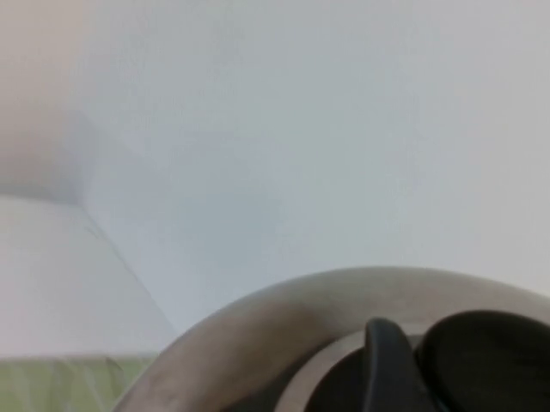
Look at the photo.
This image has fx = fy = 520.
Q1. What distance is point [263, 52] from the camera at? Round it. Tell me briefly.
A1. In camera coordinates, point [263, 52] has a depth of 21 in.

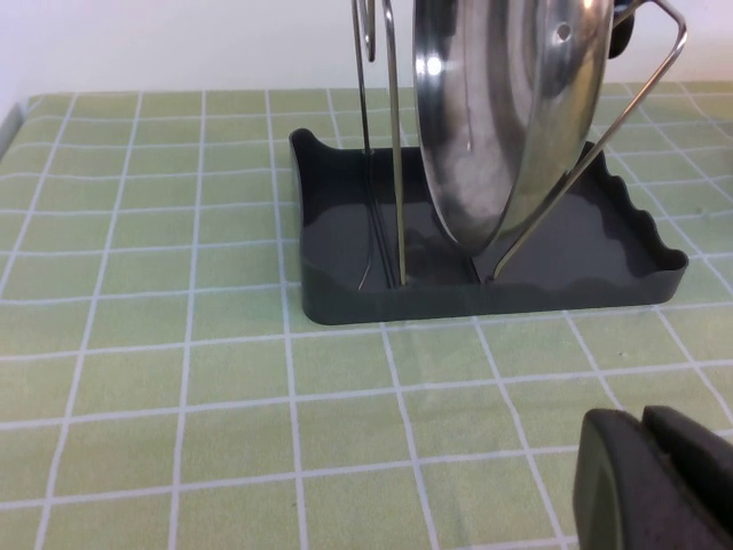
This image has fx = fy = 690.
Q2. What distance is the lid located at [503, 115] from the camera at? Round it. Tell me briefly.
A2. In camera coordinates, the lid located at [503, 115] has a depth of 15 in.

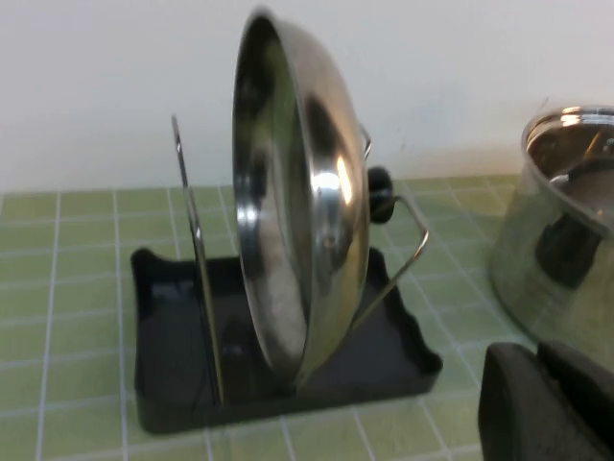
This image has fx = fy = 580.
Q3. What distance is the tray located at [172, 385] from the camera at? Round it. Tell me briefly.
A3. In camera coordinates, the tray located at [172, 385] has a depth of 16 in.

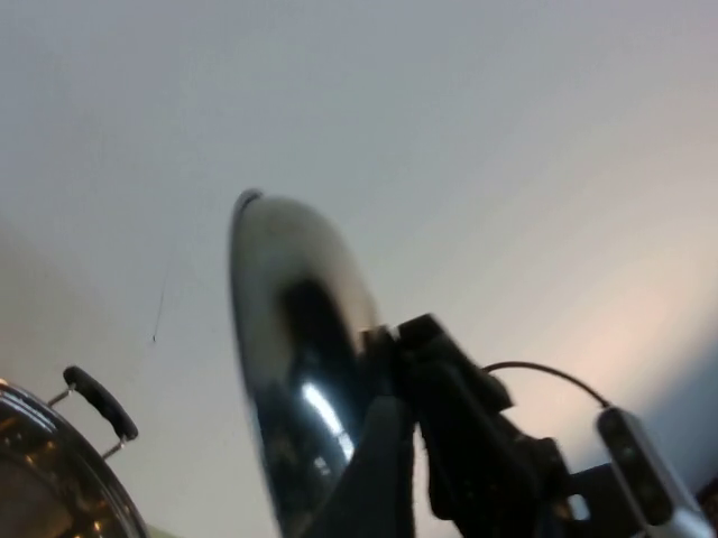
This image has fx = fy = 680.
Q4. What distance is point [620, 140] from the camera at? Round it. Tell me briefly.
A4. In camera coordinates, point [620, 140] has a depth of 32 in.

